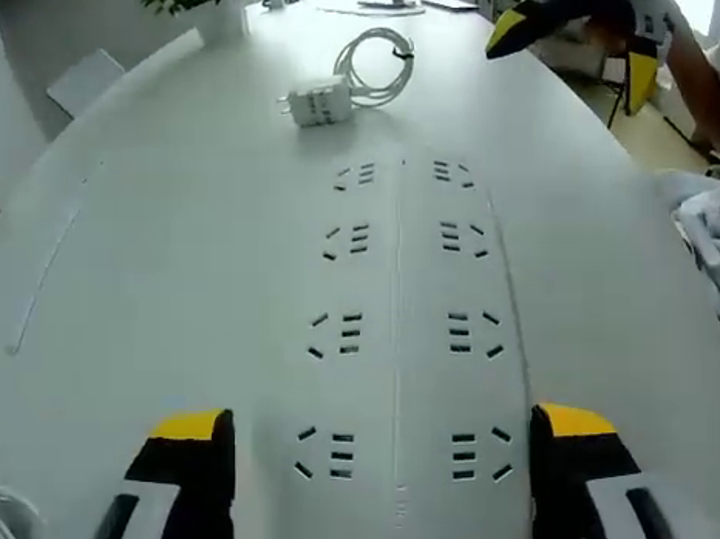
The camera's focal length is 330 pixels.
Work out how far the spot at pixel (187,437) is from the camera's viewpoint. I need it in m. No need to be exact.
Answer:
0.08 m.
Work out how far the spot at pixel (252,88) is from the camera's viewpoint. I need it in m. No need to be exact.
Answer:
0.35 m.
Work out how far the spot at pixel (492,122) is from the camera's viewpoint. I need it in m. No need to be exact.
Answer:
0.24 m.
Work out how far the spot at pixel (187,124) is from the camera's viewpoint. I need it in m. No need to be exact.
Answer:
0.33 m.
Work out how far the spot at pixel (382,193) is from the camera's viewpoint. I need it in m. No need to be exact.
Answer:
0.16 m.
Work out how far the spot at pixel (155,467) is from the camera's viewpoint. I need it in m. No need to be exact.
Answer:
0.06 m.
